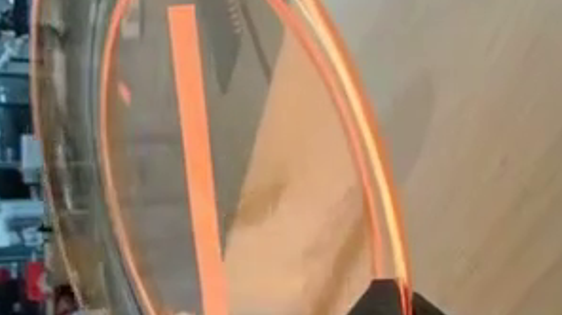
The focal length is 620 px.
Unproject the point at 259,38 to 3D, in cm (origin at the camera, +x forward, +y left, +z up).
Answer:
(15.7, 0.5, 3.0)

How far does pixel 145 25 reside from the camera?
18.1 centimetres

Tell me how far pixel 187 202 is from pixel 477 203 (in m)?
0.088

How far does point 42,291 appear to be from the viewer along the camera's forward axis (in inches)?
140.79

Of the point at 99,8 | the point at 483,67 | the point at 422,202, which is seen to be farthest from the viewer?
the point at 99,8

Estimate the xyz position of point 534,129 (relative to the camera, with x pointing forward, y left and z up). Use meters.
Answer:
(0.123, -0.052, 0.006)

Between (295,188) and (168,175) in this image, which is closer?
(295,188)

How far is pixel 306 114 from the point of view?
15.1 centimetres

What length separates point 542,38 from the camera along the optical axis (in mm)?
121

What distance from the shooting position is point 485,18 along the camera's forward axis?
5.41 inches

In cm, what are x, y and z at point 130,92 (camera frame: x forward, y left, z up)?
(19.2, 4.5, 1.9)

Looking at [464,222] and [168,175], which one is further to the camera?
[168,175]

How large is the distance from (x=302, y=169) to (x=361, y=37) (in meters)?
0.059

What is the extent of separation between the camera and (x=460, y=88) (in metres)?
0.146

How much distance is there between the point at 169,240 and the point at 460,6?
11.0cm

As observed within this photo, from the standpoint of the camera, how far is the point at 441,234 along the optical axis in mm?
153

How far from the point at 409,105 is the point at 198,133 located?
6.1 centimetres

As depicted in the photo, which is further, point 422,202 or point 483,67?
point 422,202

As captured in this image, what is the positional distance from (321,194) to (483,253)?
41mm

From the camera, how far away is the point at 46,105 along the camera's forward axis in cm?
20.4

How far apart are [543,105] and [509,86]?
1.1cm

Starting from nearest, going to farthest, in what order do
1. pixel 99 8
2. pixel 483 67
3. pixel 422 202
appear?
pixel 483 67, pixel 422 202, pixel 99 8

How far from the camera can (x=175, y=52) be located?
17.8cm
